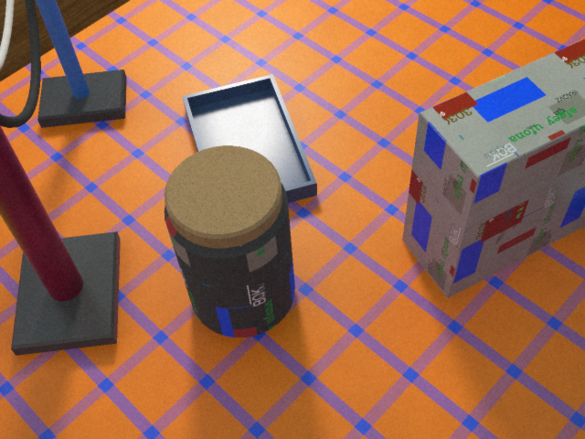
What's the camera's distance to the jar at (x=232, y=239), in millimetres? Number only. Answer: 470
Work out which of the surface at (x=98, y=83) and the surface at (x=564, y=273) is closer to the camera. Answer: surface at (x=564, y=273)
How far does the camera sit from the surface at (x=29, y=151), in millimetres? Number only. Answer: 702
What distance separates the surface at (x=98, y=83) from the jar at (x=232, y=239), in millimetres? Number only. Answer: 335
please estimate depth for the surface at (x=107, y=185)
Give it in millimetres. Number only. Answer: 674
